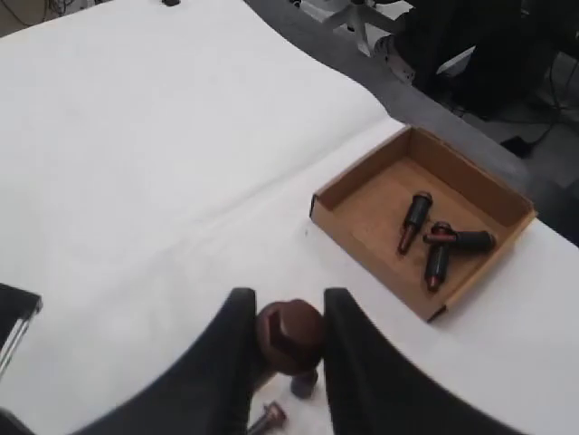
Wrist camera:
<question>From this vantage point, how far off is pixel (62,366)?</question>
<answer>~339 mm</answer>
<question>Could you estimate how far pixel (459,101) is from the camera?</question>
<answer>~1646 mm</answer>
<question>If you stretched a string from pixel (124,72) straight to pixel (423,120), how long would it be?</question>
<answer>~369 mm</answer>
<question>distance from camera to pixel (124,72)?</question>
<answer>~548 mm</answer>
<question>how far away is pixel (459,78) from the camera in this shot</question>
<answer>~1593 mm</answer>
